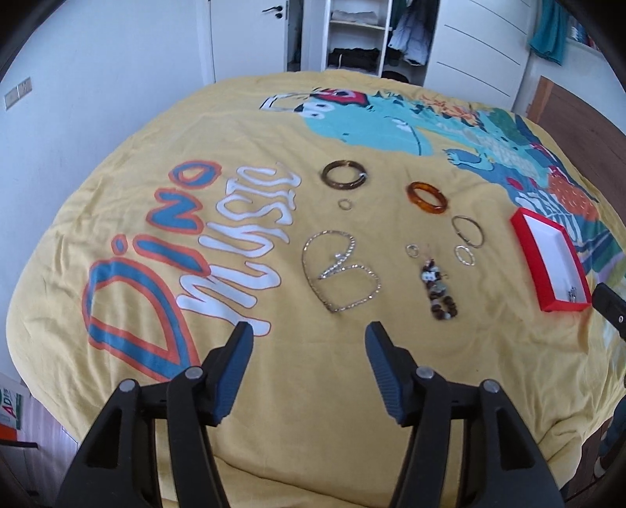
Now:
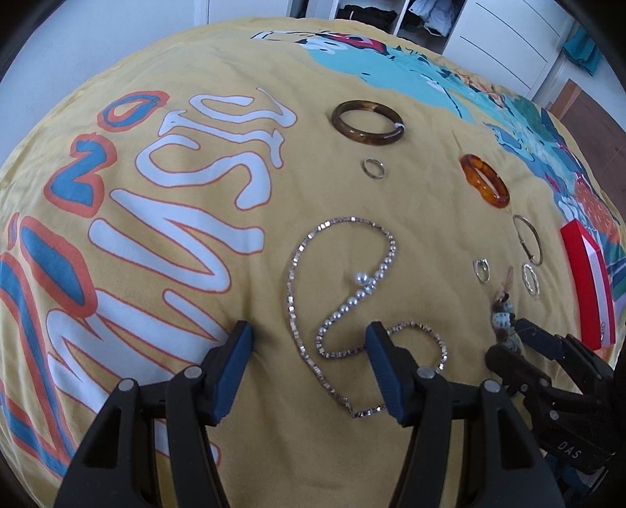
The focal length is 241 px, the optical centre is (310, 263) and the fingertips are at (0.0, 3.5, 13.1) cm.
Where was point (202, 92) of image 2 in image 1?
[242, 164]
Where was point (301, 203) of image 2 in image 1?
[306, 224]
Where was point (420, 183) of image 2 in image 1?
[373, 207]
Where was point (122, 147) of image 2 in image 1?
[202, 199]
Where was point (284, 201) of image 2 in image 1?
[298, 224]
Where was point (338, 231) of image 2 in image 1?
[324, 237]
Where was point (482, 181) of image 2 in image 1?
[421, 199]
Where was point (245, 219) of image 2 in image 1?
[281, 231]
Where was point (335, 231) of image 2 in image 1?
[322, 238]
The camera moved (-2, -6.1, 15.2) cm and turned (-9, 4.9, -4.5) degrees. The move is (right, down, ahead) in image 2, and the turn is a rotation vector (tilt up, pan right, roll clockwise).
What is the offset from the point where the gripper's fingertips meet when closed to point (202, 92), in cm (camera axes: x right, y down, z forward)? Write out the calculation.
Match in image 1: (242, 164)
Lens distortion: too large to triangulate
Estimated depth ~ 18.2 cm
Right of the camera ~ -11.0 cm
Down from the camera ~ -17.5 cm
Offset = (right, down, depth) - fingertips = (-11.0, -17.5, 18.2) - (0.0, 3.5, 13.1) = (-11.0, -21.0, 5.1) cm
Would the fingertips close on that exact spot? no
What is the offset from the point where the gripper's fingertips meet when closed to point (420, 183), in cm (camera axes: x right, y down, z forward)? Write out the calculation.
Match in image 1: (373, 207)
Lens distortion: too large to triangulate
Estimated depth ~ 18.0 cm
Right of the camera ~ 9.3 cm
Down from the camera ~ -6.8 cm
Offset = (right, down, depth) - fingertips = (9.3, -6.8, 18.0) - (0.0, 3.5, 13.1) = (9.3, -10.3, 4.9) cm
Would the fingertips close on that exact spot? no
